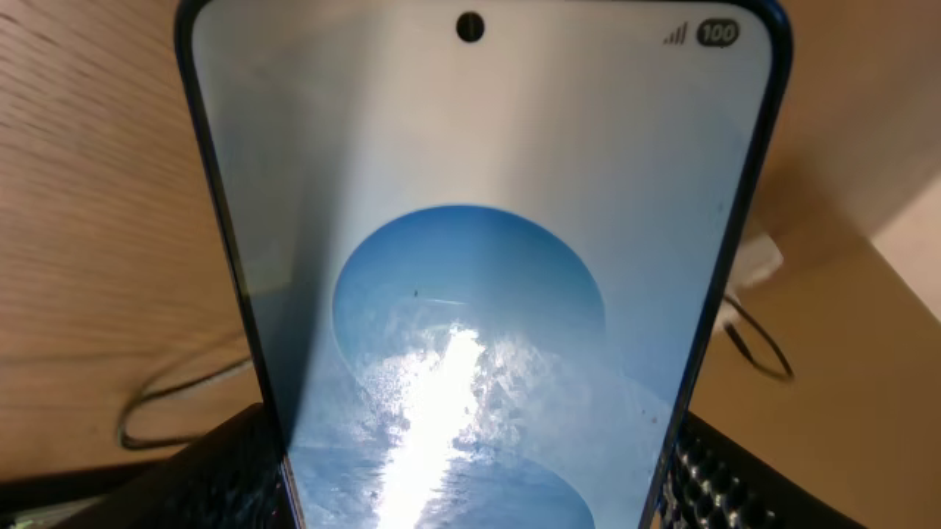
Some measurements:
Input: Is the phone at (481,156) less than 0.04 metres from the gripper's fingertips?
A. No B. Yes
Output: A
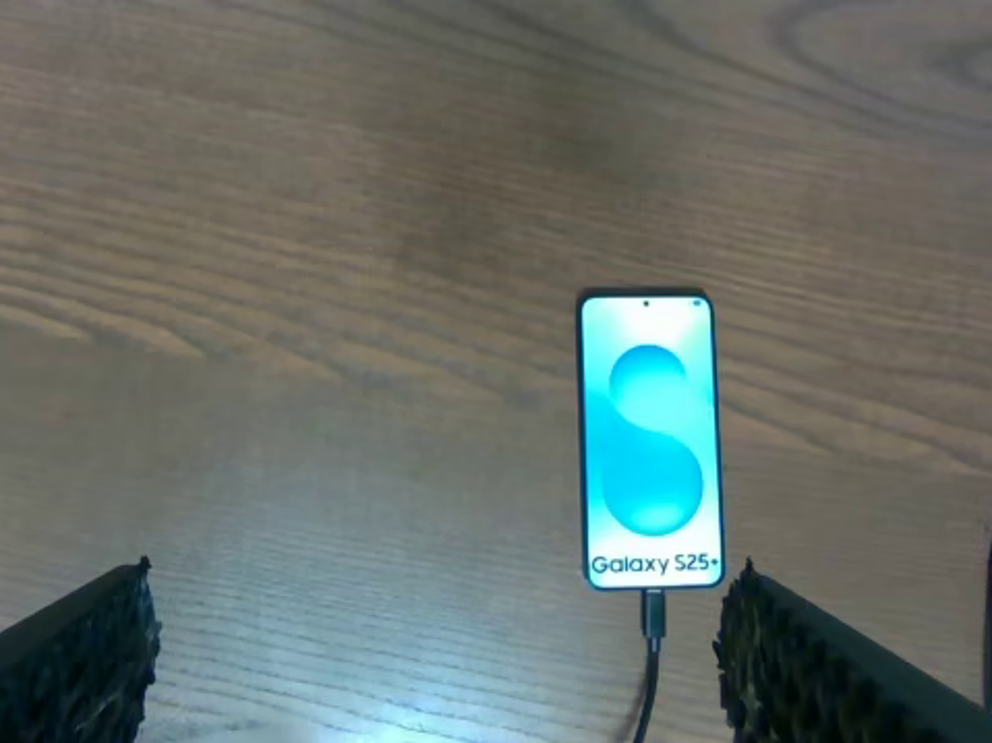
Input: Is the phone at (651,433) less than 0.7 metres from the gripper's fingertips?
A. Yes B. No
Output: A
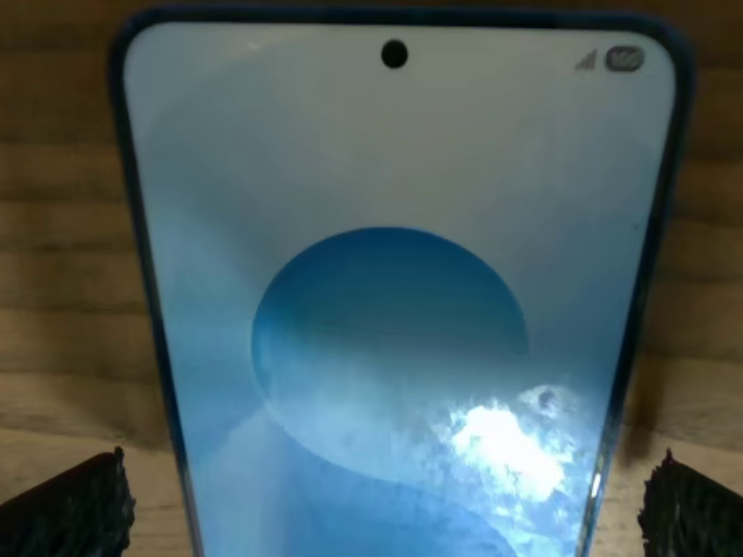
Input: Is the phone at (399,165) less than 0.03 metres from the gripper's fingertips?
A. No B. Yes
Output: A
